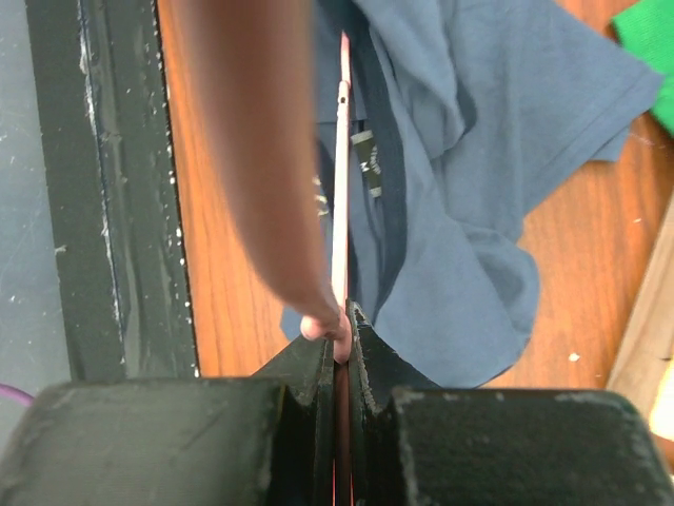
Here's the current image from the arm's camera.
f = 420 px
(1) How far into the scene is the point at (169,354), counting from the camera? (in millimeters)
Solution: The depth is 333 mm.
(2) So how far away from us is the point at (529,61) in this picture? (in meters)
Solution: Around 0.269 m.
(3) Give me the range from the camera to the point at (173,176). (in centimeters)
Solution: Approximately 32.8 cm.
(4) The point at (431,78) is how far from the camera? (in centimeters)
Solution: 23.5 cm from the camera.
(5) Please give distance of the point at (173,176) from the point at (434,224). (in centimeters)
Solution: About 21.2 cm.
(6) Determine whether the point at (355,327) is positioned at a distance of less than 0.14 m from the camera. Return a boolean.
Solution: true
